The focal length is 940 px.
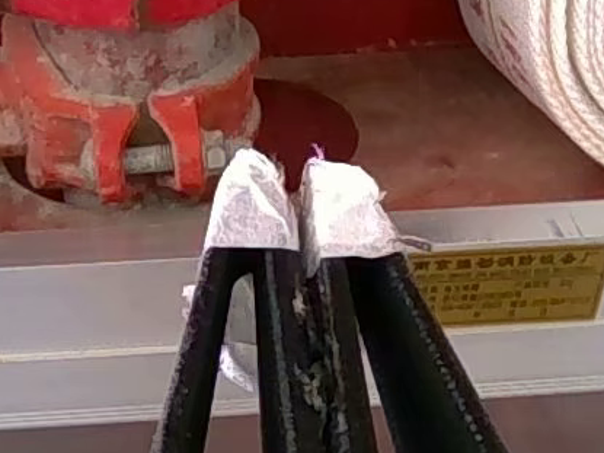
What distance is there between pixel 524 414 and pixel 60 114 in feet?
0.661

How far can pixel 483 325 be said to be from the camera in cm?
32.5

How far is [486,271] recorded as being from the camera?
1.023ft

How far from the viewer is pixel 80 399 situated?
32.3 centimetres

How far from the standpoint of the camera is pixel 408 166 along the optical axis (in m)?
0.368

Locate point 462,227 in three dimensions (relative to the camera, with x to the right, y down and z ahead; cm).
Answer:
(5.1, 0.0, 31.0)

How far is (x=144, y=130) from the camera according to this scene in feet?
1.033

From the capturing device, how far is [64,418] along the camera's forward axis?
32.8 centimetres

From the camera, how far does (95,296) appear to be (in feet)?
0.973

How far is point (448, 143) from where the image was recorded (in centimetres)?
37.9

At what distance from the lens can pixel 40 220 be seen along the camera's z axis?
333 millimetres

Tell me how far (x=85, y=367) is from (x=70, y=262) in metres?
0.044

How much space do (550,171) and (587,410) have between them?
90mm

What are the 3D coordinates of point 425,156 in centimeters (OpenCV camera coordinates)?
(4.7, -2.7, 37.2)

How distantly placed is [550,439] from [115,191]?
0.630ft

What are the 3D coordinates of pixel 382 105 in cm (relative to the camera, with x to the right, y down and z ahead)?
(3.3, -5.1, 40.3)

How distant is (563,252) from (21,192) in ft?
0.638
